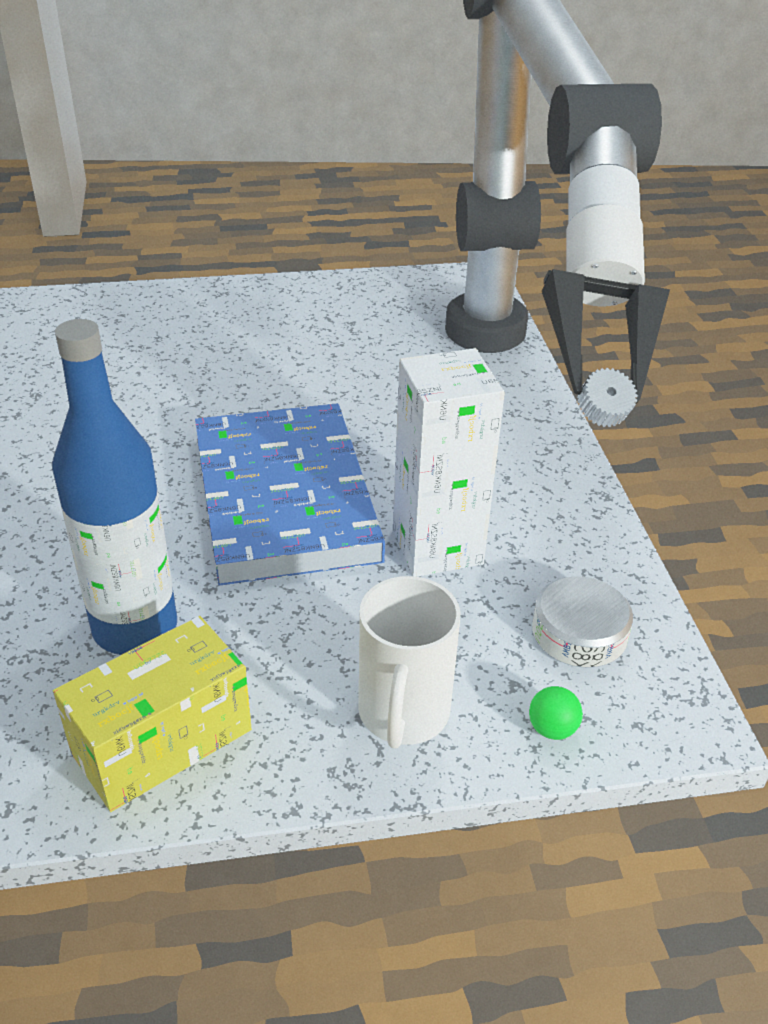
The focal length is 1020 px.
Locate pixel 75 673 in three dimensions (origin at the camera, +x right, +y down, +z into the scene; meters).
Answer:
(-0.263, 0.137, 0.869)

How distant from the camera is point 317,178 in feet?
11.677

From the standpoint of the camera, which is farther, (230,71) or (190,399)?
(230,71)

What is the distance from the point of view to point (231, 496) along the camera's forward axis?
100.7cm

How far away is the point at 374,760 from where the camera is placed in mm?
810

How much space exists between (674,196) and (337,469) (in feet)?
9.457

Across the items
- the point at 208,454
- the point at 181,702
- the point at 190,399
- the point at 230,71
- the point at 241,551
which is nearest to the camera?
the point at 181,702

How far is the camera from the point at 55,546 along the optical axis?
988mm

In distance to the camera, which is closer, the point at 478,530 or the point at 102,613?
the point at 102,613

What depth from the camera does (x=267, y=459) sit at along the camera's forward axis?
3.456ft

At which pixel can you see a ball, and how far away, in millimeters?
(555,712), 802 millimeters

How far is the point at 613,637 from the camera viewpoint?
0.869m

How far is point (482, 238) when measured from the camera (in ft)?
3.873

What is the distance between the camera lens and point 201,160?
3649 millimetres

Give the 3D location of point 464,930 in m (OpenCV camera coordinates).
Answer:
(0.119, 0.619, 1.509)

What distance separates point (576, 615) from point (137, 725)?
1.254 feet

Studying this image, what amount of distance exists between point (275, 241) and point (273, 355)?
204.8cm

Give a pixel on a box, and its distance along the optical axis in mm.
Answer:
[445, 459], 882 mm

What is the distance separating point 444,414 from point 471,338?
17.11 inches
